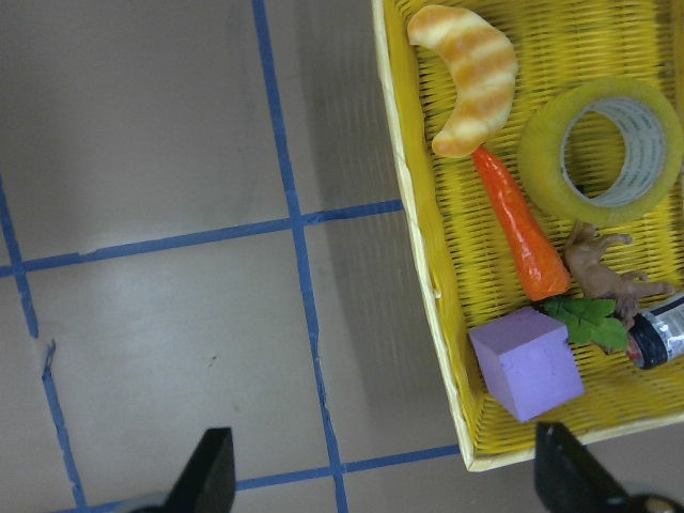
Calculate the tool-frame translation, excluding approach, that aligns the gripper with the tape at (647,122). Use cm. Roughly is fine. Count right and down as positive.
[22, -14]
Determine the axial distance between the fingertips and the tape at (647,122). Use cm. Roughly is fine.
23
